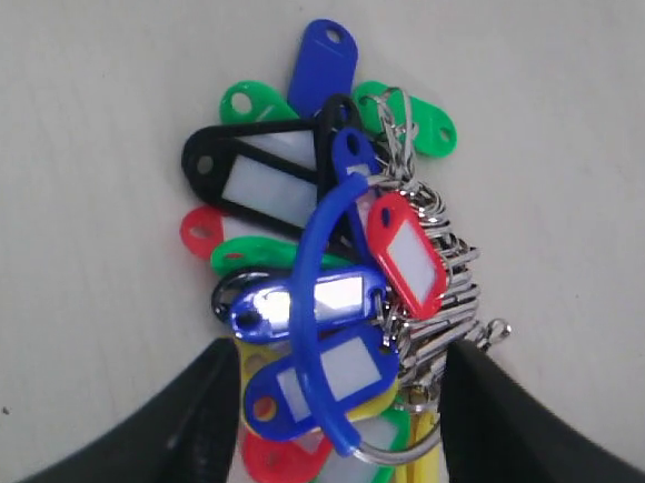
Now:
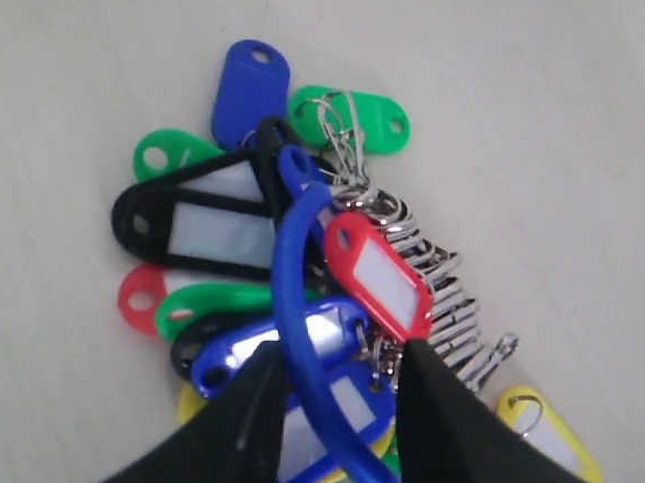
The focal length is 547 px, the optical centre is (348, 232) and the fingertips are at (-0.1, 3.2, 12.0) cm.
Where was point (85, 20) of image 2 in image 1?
out of view
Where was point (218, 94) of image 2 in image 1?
[295, 67]
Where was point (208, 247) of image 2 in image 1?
[258, 199]
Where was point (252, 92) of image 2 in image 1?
[324, 69]
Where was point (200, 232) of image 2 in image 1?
[254, 185]
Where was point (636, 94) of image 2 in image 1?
out of view
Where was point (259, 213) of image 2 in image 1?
[309, 180]
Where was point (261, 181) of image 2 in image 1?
[317, 152]
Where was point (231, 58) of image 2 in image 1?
[308, 35]
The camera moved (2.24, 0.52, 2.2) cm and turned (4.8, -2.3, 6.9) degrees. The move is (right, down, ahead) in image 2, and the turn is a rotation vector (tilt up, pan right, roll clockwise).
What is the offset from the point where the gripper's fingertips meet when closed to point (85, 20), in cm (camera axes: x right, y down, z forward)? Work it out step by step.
In image 1: out of view, so can't triangulate
Depth by eye ≈ 16.1 cm
Right of the camera = (x - centre x) × depth / focal length = (85 - 348) × 16.1 / 547 = -7.7 cm
Down from the camera = (y - centre y) × depth / focal length = (20 - 232) × 16.1 / 547 = -6.2 cm
Offset = (right, down, depth) - fingertips = (-7.7, -6.2, 16.1) - (-0.1, 3.2, 12.0) = (-7.6, -9.4, 4.1) cm
Would the fingertips close on that exact spot? no
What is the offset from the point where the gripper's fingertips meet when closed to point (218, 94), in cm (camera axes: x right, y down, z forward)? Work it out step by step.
In image 1: (295, 67)
Lens distortion: small
Corrected for the turn = (295, 67) rotated by (-4.8, 2.3, -6.9) degrees = (302, 122)
Disparity in x = 302 - 218 = 84 px
Pixels from centre = 302 - 348 = -46 px
Depth = (focal length × move right - pixels from centre × move ahead) / disparity = (547 × 2.24 - (-46) × 2.2) / 84 = (1225.28 - (-101.2)) / 84 = 1326.48 / 84 = 15.8 cm
Right of the camera = (x - centre x) × depth / focal length = (218 - 348) × 15.8 / 547 = -3.8 cm
Down from the camera = (y - centre y) × depth / focal length = (94 - 232) × 15.8 / 547 = -4.0 cm
Offset = (right, down, depth) - fingertips = (-3.8, -4.0, 15.8) - (-0.1, 3.2, 12.0) = (-3.7, -7.2, 3.8) cm
Would the fingertips close on that exact spot? no
